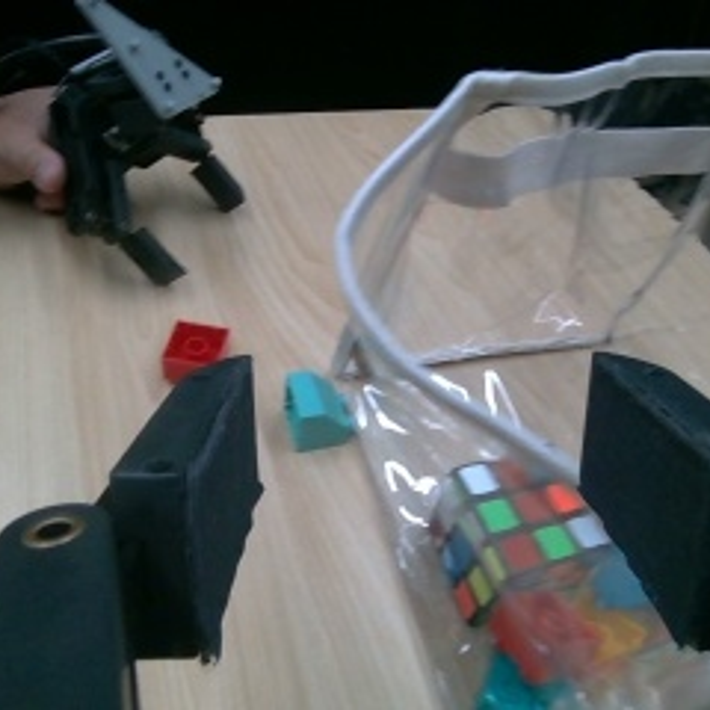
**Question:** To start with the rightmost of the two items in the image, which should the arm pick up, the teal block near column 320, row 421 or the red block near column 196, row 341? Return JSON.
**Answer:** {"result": "the teal block"}

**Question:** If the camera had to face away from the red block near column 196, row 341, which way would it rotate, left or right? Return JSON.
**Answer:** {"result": "right"}

